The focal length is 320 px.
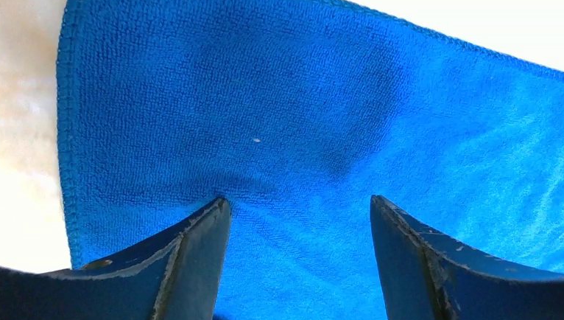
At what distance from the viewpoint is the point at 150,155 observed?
0.437 ft

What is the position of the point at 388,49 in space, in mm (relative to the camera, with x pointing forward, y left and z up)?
(133, -45, 47)

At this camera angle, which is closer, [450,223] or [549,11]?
[549,11]

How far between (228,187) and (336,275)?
106 mm

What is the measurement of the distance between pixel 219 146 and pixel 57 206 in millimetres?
70

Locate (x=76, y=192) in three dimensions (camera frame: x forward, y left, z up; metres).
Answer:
(0.133, 0.084, -0.013)

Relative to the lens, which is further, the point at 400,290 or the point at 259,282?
the point at 259,282

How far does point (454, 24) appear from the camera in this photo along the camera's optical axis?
0.439 feet

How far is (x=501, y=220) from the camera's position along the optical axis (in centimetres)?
22.4

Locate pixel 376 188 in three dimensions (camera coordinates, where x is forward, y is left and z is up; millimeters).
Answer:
(175, -53, -16)

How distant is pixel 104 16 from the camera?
0.10 m

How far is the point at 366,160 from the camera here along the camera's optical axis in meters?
0.16

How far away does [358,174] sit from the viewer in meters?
0.17

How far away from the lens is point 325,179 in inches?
6.37

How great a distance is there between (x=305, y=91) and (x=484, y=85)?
9.6 cm

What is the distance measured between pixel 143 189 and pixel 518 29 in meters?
0.19

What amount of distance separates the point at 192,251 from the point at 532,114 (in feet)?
0.65

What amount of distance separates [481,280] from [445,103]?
0.12 m

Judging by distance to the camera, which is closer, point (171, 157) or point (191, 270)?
point (191, 270)

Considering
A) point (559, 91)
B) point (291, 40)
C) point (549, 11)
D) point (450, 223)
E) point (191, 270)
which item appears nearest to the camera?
point (191, 270)

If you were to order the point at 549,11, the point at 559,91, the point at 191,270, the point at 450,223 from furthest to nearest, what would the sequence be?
the point at 450,223
the point at 559,91
the point at 549,11
the point at 191,270

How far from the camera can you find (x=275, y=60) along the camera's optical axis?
12.4cm

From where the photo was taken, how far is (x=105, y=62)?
4.38 inches
